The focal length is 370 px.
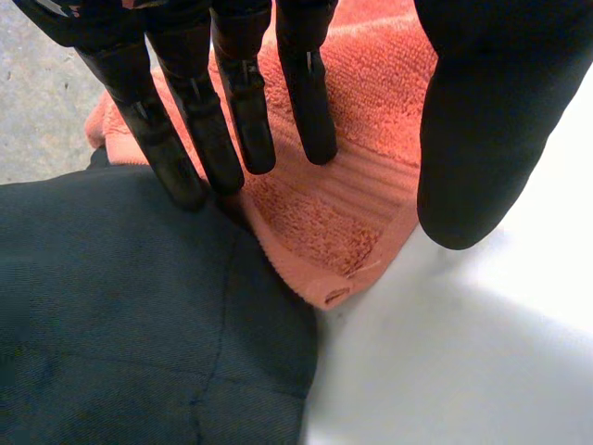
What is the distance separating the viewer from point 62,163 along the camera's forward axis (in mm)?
552

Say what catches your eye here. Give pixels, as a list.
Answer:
- towel (371,185)

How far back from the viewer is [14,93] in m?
0.501

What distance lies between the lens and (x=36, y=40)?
50.3 centimetres

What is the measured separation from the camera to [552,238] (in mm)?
113
